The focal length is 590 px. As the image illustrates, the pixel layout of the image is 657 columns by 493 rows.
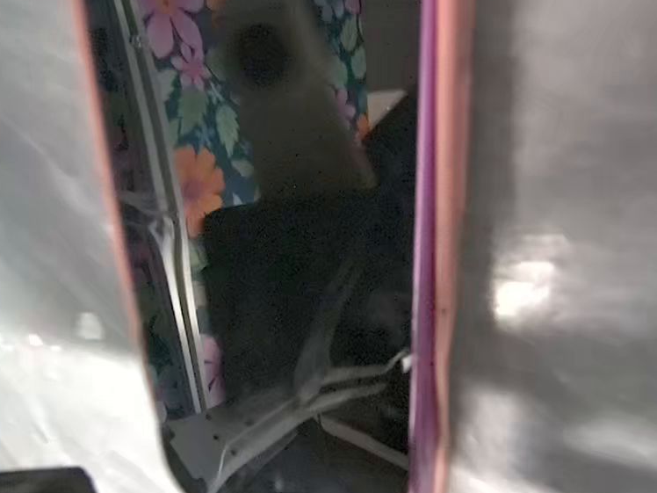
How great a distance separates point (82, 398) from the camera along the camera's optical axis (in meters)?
0.189

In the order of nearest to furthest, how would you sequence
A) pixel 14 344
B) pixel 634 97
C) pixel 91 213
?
pixel 634 97, pixel 91 213, pixel 14 344

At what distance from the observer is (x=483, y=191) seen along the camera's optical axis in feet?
0.298

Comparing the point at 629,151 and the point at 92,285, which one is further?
the point at 92,285

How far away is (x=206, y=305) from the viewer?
0.106 metres

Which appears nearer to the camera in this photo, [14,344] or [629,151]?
[629,151]

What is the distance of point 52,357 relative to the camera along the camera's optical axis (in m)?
0.191

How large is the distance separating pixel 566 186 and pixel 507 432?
4.4 centimetres

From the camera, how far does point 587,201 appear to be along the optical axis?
8.3 centimetres

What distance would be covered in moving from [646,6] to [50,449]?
22.9cm

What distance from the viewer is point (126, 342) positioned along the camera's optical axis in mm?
162

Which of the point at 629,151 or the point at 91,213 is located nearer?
the point at 629,151

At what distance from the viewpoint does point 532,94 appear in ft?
0.269

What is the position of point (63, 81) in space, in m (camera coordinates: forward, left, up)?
(0.136, 0.061, 0.036)

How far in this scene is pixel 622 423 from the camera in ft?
0.302

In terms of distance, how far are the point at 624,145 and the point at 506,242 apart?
0.069 feet

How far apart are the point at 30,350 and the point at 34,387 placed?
0.055 ft

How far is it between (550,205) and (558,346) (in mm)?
22

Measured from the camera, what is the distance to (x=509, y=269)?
0.305 ft

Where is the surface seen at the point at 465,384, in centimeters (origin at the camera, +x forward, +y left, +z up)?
(10.5, -2.4, -2.3)

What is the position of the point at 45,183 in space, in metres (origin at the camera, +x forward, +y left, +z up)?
(0.155, 0.075, 0.016)

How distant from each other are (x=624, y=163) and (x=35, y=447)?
9.09 inches

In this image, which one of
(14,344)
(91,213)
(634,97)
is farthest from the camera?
(14,344)
